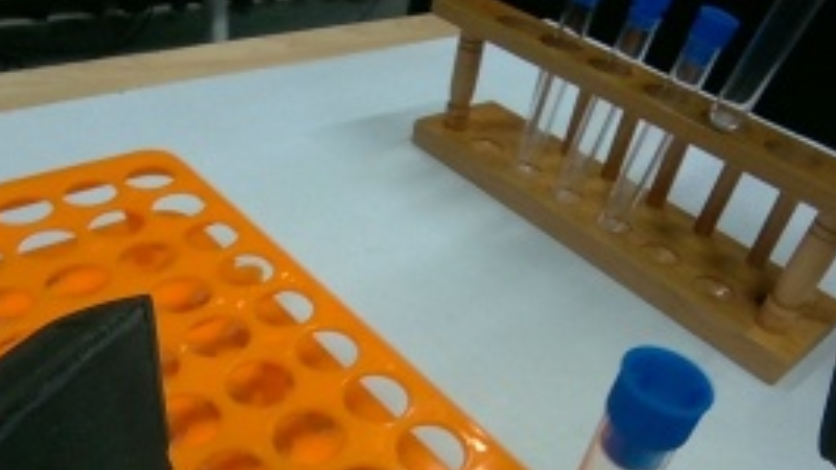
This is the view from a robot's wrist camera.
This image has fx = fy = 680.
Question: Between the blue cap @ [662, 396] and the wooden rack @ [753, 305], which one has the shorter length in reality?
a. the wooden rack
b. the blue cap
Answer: b.

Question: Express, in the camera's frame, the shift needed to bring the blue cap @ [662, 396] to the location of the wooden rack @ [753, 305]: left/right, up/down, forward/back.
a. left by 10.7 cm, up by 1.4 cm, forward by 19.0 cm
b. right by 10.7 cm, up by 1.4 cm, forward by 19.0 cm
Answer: b.

